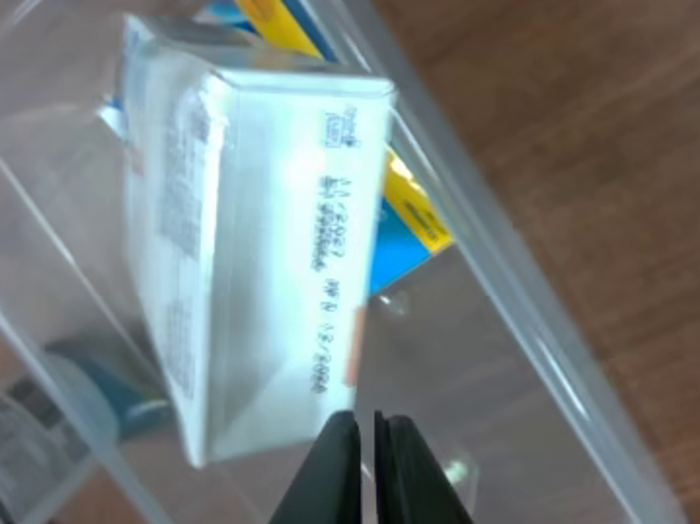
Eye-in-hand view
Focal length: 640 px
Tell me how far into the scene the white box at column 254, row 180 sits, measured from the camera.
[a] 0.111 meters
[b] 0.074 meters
a
